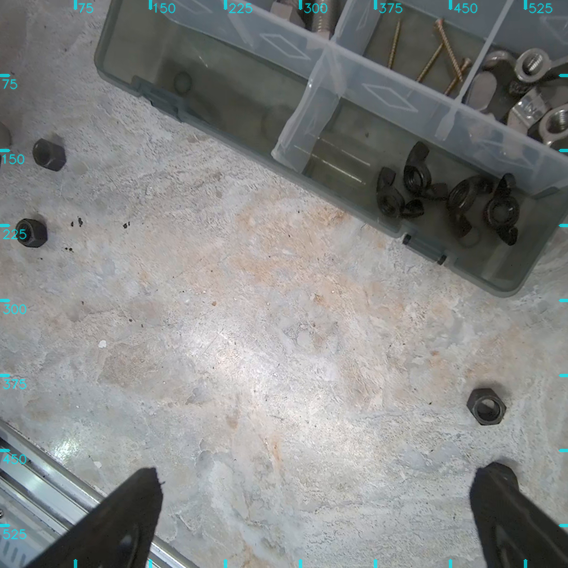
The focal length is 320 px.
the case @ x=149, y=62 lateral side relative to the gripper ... left
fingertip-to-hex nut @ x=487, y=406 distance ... 18.3 cm
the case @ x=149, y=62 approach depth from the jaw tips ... 23.3 cm
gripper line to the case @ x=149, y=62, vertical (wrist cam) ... up 13.2 cm
